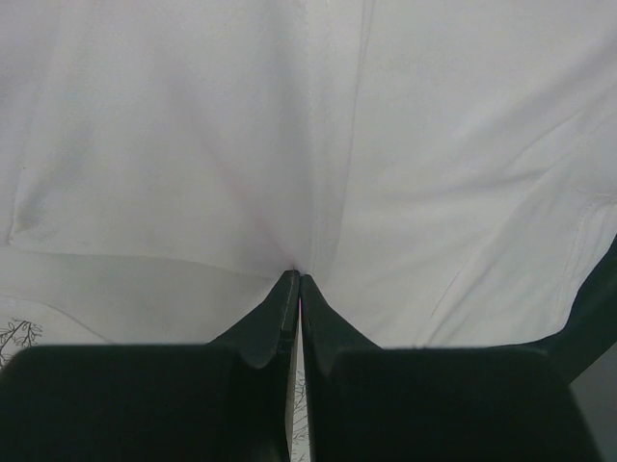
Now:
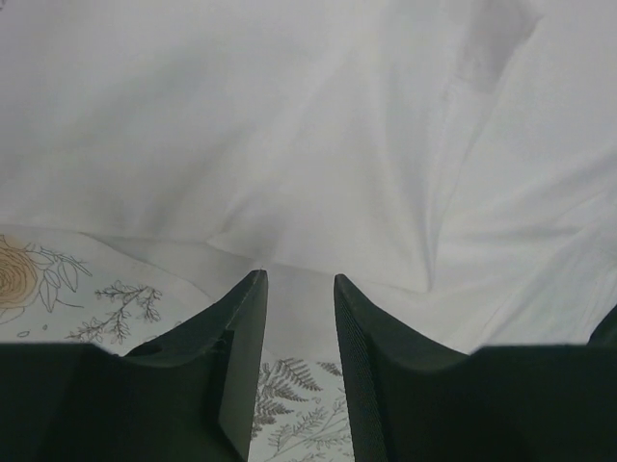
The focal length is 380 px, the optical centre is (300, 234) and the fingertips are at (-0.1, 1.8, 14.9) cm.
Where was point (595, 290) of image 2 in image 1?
[577, 239]
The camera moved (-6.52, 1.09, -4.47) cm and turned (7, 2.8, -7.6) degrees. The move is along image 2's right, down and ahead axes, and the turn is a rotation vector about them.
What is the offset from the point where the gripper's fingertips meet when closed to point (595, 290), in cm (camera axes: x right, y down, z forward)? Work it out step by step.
In image 1: (577, 239)
Lens distortion: small
Without the rotation = (577, 239) rotated by (-7, -2.8, 7.6) degrees = (547, 320)
Shift in x = 547 − 595 = -48 px
Pixels from centre = 547 − 300 = 247 px
Depth = (focal length × move right − pixels from centre × move ahead) ÷ shift = (380 × (-6.52) − 247 × (-4.47)) ÷ (-48) = (-2477.6 − (-1104.09)) ÷ (-48) = -1373.51 ÷ (-48) = 28.6 cm
Right of the camera ≈ 22.5 cm
Down from the camera ≈ 4.3 cm
Offset = (right, down, depth) − fingertips = (22.5, 4.3, 28.6) − (-0.1, 1.8, 14.9) = (22.6, 2.5, 13.7) cm
If I closed now, would that point be between the fingertips? no
